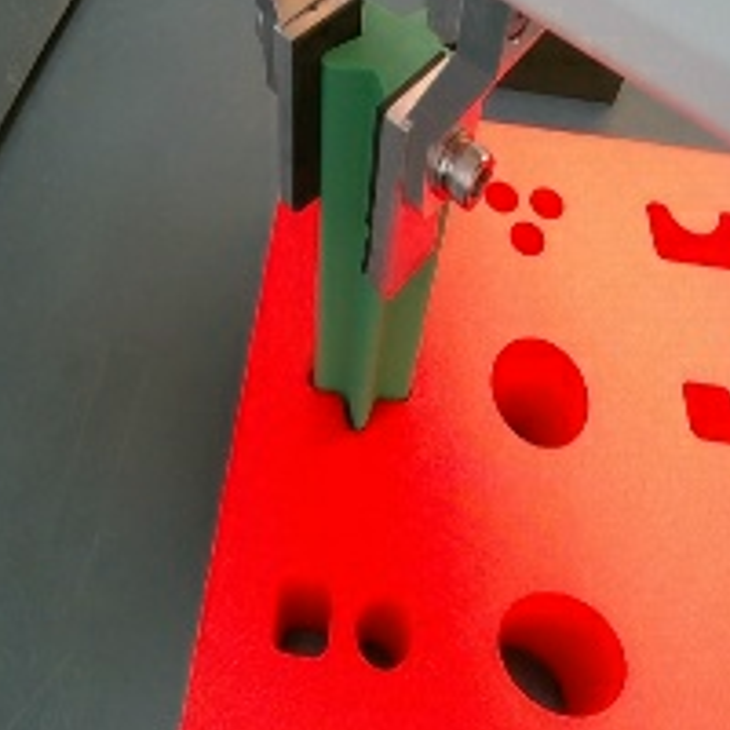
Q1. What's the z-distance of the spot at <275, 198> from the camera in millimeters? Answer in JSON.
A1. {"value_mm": 315}

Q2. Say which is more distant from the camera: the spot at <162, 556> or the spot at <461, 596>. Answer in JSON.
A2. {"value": "spot at <162, 556>"}

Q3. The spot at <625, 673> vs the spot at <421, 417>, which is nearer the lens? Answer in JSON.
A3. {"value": "spot at <625, 673>"}

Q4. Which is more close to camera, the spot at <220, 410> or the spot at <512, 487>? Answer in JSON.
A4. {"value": "spot at <512, 487>"}

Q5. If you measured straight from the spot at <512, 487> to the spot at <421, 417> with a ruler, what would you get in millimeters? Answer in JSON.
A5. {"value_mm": 35}

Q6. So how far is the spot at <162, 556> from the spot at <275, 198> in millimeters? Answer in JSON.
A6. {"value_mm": 158}

